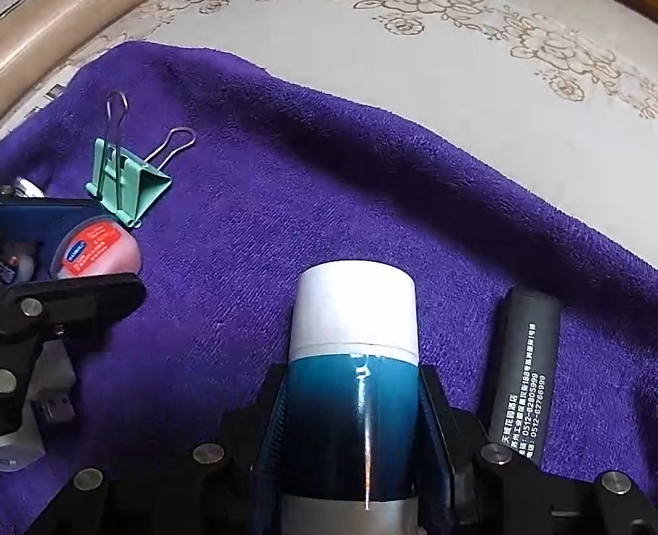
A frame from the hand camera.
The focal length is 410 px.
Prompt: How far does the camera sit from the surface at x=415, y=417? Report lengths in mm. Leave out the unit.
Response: 93

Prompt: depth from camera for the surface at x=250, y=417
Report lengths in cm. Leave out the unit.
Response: 9.0

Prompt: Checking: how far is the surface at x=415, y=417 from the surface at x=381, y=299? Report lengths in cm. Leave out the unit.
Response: 3.1

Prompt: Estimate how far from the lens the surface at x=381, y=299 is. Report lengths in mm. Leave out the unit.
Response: 103

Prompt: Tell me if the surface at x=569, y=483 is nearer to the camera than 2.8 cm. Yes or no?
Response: no

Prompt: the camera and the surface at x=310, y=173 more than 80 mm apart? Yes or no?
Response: yes

